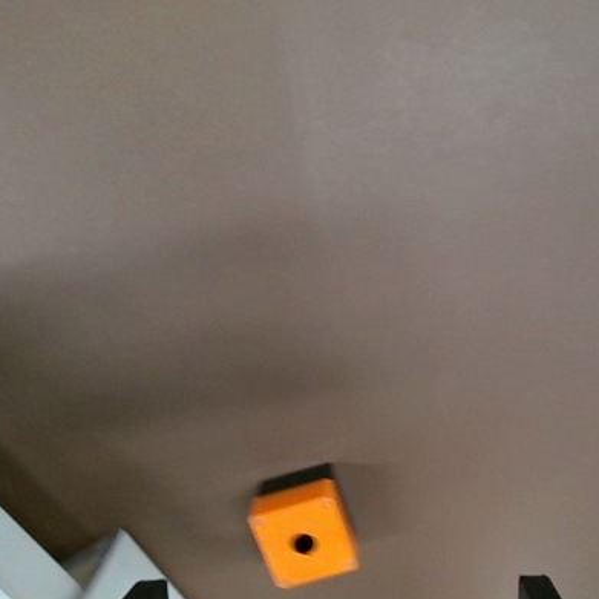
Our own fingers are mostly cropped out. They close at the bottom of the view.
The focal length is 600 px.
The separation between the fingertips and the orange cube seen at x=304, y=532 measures 364 mm.
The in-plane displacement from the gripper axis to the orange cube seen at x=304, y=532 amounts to 55 mm left and 121 mm down.
